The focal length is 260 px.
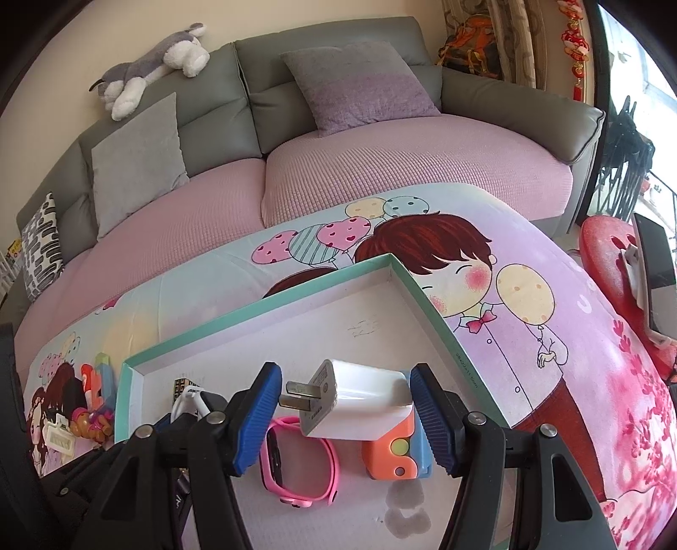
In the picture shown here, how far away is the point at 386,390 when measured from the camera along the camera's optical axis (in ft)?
0.352

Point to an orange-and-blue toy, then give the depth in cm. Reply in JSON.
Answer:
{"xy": [394, 453], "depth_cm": 12.6}

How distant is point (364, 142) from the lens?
509mm

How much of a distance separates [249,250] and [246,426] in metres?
0.279

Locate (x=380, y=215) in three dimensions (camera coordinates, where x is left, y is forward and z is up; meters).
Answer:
(-0.045, 0.304, 0.101)

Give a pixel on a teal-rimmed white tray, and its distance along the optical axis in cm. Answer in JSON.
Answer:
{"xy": [407, 276], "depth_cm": 20.2}

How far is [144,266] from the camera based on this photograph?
0.383 m

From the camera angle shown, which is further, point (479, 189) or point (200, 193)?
point (200, 193)

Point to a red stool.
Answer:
(610, 246)

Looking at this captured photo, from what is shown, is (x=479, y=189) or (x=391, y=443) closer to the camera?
(x=391, y=443)

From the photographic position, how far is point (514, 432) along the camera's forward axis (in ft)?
0.224

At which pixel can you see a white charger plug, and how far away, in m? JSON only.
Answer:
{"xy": [356, 398], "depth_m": 0.100}

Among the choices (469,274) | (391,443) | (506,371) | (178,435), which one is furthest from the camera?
(469,274)

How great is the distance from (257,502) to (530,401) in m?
0.201

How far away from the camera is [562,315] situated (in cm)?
16.6

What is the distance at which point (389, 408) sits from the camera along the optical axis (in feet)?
0.344

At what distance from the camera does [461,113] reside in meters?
0.687

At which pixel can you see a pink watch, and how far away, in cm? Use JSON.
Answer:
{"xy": [296, 460], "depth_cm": 14.9}

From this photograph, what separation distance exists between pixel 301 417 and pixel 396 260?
5.66 inches

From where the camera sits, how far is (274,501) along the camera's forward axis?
0.131 meters

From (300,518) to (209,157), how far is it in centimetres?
93.3

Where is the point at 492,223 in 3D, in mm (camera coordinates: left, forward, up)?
(-173, 258, 87)
